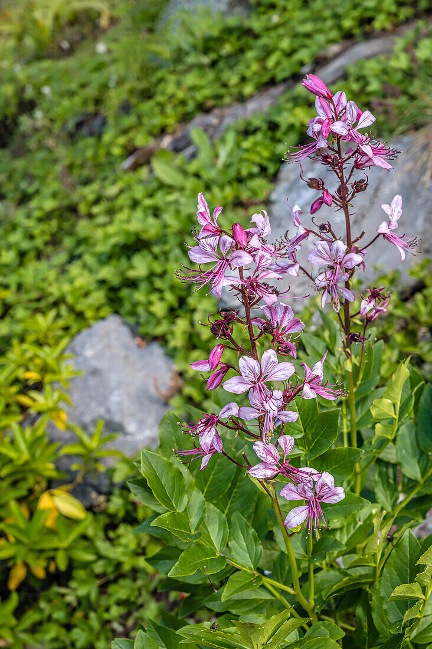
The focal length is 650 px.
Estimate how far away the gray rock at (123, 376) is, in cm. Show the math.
Opposite edges: (120, 317), (120, 450)
True size ≈ 26.0 cm
Size in pixels = 450 - 317 = 133 px
Distance = focal length * true size / size in pixels = 650 * 26.0 / 133 = 127.1 cm
